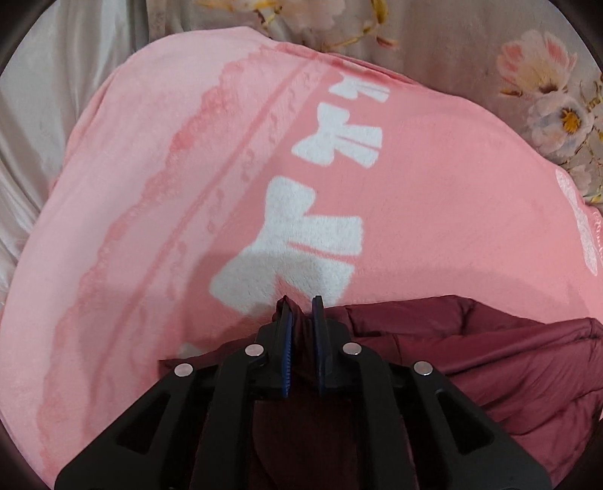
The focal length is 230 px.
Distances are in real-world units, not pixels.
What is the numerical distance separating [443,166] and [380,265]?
6.80 inches

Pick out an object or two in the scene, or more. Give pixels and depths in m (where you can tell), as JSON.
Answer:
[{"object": "dark maroon padded jacket", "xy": [490, 354]}, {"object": "pink blanket", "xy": [433, 211], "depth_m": 0.202}]

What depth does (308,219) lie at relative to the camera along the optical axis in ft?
0.599

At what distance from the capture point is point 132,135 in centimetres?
19.9

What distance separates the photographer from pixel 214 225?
0.576 ft

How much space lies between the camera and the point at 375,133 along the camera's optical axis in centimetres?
25.0

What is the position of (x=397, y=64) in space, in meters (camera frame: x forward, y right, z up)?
(0.304, 0.178, 0.333)

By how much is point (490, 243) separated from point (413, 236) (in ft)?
0.347

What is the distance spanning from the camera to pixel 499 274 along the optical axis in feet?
0.553

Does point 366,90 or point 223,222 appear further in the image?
point 366,90

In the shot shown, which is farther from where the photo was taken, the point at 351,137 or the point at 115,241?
the point at 351,137

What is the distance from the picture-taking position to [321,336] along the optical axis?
0.277 ft

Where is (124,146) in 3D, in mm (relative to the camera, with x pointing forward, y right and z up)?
(197, -209, 116)

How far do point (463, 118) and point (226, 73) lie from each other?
1.217 ft

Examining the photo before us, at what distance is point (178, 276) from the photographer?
15.1cm

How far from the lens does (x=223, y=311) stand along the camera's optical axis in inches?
5.50

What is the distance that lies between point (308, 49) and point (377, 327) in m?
0.456

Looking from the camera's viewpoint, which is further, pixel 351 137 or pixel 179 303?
pixel 351 137
